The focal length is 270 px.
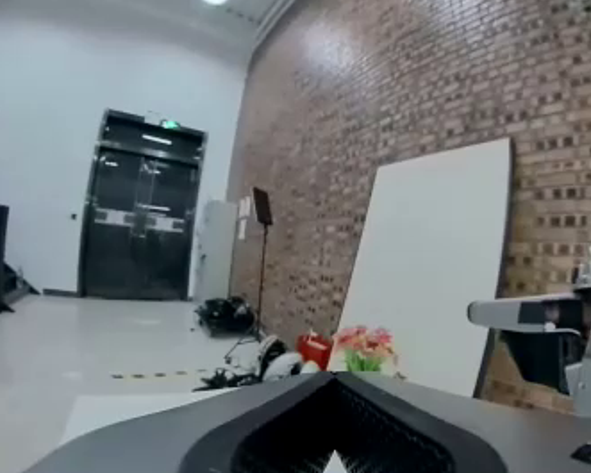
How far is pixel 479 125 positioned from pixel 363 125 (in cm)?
98.1

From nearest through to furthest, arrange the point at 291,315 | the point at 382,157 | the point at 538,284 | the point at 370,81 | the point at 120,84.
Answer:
the point at 538,284 < the point at 382,157 < the point at 370,81 < the point at 291,315 < the point at 120,84

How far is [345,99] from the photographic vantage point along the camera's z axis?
2.272m

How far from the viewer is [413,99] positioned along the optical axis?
1.616 meters

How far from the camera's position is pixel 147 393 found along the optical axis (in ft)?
5.706

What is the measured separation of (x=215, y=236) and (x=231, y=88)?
3.166 metres

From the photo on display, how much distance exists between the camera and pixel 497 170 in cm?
103.1

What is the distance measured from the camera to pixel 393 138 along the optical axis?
1.741m

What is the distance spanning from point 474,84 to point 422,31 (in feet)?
2.379

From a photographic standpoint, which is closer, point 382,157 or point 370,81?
point 382,157

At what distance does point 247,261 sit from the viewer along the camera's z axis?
149.22 inches

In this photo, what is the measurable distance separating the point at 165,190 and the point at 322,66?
3520mm

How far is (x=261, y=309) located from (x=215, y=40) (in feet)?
17.657

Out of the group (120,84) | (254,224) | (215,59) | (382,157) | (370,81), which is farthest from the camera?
(215,59)

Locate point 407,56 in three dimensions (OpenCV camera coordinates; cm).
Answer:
(79.7, -134.7, 167.3)

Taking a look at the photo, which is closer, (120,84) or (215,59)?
(120,84)

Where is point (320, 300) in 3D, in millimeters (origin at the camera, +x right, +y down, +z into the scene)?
(208, 549, 2247)

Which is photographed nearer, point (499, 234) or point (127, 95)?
point (499, 234)

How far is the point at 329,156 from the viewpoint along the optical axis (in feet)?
7.812

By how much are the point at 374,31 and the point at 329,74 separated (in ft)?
2.140

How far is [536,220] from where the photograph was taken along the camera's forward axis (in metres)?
0.929

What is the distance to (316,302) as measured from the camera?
7.500 feet

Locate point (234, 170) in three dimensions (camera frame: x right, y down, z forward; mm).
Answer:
(-1118, -1206, 4865)
